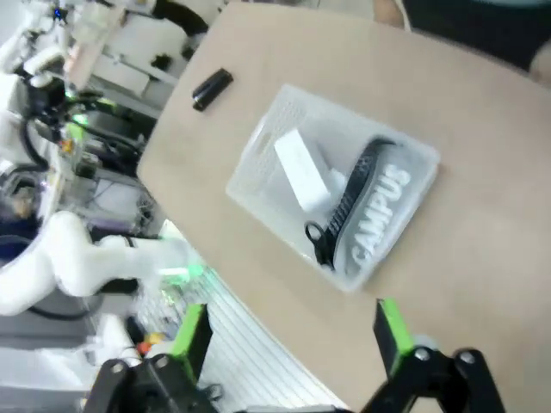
### From the camera, how far is the point at [461, 173]? [centimeters] Leave out the unit.
38

### From the camera, how far is the point at [81, 154]? [centimeters] Leave out the unit.
177

### From the camera, how far is the point at [151, 77]? [centimeters] Leave out the unit.
271

